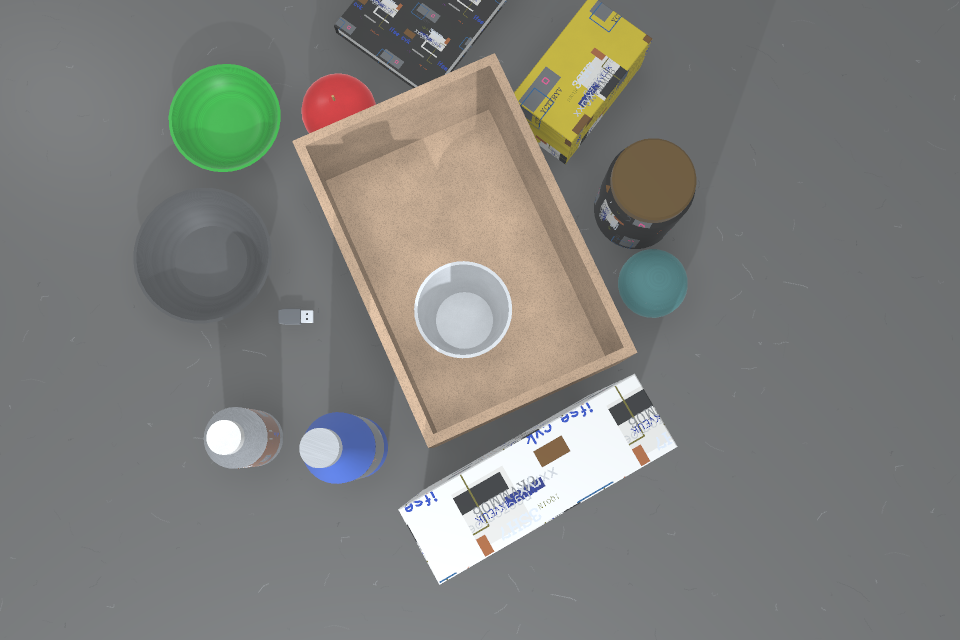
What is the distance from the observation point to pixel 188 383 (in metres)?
0.970

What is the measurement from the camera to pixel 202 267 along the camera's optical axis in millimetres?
980

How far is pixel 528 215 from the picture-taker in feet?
3.243

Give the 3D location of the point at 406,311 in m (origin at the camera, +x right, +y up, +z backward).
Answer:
(-0.073, 0.008, -0.976)

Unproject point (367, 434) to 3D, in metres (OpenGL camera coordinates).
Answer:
(-0.095, -0.096, -0.821)

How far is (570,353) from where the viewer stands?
3.184 feet

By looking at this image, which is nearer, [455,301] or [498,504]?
[498,504]

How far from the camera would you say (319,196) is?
87.1 centimetres

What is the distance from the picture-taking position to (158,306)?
3.095 feet

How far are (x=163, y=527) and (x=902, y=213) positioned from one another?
0.801 m

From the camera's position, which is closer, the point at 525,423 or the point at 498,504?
the point at 498,504

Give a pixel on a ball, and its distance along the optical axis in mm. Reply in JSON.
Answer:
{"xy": [652, 283], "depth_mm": 916}

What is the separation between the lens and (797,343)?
3.198 ft

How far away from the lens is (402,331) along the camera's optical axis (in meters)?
0.973

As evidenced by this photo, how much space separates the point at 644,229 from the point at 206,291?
1.429 ft

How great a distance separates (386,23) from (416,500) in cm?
54.3

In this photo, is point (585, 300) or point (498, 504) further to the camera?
point (585, 300)

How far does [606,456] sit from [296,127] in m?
0.522
